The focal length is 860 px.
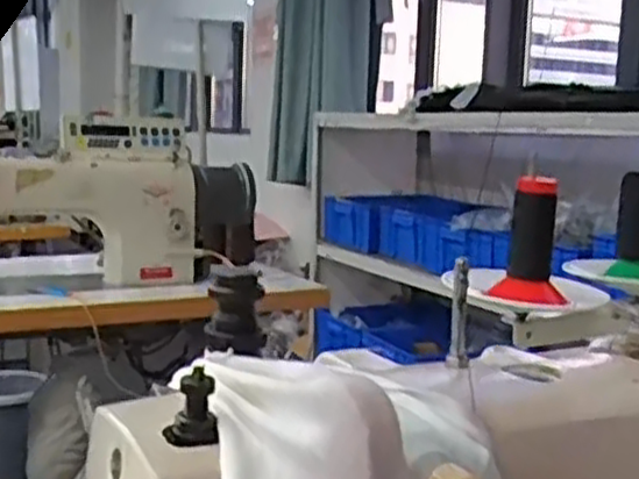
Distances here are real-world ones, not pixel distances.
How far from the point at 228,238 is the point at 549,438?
4.669ft

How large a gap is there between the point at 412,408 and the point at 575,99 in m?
1.833

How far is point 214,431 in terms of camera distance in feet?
0.779

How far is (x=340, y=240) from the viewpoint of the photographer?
2845 mm

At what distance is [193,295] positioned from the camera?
1.515 meters

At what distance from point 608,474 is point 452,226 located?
6.772ft

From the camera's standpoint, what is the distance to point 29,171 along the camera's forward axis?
4.597 ft

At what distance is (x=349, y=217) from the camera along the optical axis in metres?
2.751

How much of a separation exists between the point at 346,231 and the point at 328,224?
126 millimetres

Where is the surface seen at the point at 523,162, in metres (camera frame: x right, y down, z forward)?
(0.584, -0.222, 2.461)

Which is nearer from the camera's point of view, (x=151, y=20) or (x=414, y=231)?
(x=151, y=20)

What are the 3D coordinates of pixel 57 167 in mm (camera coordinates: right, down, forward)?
(-435, -119, 1426)

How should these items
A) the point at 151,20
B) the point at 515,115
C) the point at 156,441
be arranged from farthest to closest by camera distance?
the point at 515,115
the point at 151,20
the point at 156,441

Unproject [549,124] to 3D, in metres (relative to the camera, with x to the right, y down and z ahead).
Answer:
(0.571, -0.284, 2.126)

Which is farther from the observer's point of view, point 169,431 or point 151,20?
point 151,20

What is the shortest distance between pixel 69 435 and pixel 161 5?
0.920 metres

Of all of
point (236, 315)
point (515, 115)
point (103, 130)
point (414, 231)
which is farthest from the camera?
point (414, 231)

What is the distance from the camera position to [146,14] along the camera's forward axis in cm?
181.1

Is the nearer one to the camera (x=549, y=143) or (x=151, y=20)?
(x=151, y=20)

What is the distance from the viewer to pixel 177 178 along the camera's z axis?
4.995 ft

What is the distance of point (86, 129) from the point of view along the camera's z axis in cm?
158.1

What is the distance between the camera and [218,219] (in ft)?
5.419

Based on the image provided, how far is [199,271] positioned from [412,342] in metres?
1.419
